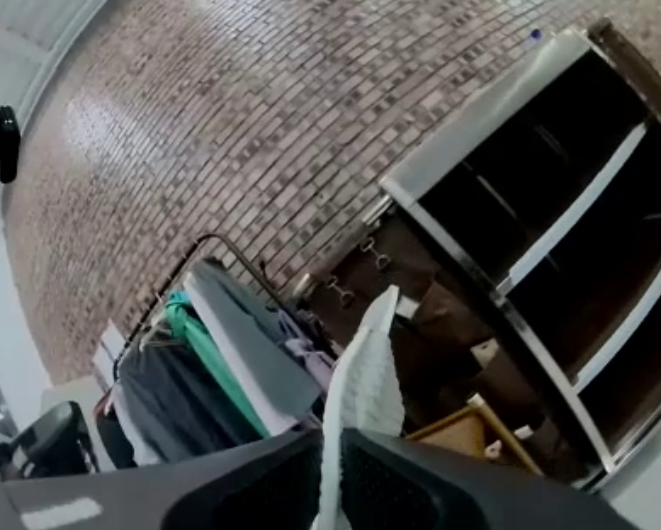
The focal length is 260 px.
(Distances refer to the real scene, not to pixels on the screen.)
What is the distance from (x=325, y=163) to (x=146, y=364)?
106.3 centimetres

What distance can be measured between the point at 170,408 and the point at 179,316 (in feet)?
1.244

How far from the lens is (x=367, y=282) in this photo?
515 mm

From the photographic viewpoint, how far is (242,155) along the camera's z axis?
114.6 cm

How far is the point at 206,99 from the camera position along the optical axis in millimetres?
1214

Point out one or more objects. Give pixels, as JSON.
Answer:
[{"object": "white sole", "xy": [366, 374]}]

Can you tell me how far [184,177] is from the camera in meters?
1.221

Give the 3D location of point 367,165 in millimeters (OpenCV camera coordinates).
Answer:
(145, -399, 1014)

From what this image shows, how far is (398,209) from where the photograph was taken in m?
0.506

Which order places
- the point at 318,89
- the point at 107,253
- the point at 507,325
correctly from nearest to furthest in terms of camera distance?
the point at 507,325 → the point at 318,89 → the point at 107,253

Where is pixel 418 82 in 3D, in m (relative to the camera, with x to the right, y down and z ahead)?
(0.360, -0.788, 0.978)

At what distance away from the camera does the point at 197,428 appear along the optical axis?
765 millimetres

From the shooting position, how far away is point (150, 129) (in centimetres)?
130.1

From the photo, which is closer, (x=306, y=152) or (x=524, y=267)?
(x=524, y=267)

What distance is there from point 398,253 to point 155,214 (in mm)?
1339

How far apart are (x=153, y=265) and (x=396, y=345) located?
134.5cm

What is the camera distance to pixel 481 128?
1.510 feet

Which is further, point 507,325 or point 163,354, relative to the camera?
point 163,354
